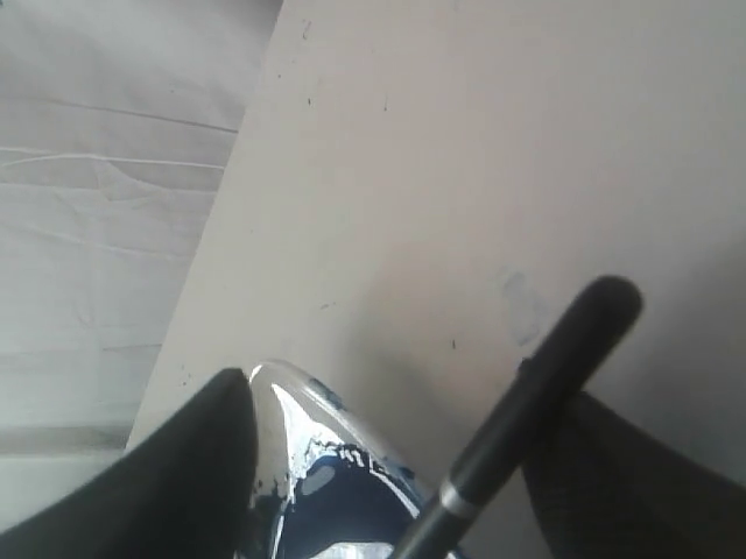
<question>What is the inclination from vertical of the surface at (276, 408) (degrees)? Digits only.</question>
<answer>54</answer>
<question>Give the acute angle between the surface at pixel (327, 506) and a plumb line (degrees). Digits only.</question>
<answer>89</answer>
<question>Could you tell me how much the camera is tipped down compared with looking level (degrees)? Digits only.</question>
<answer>29</answer>
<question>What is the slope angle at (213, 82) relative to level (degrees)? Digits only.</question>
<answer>88</answer>
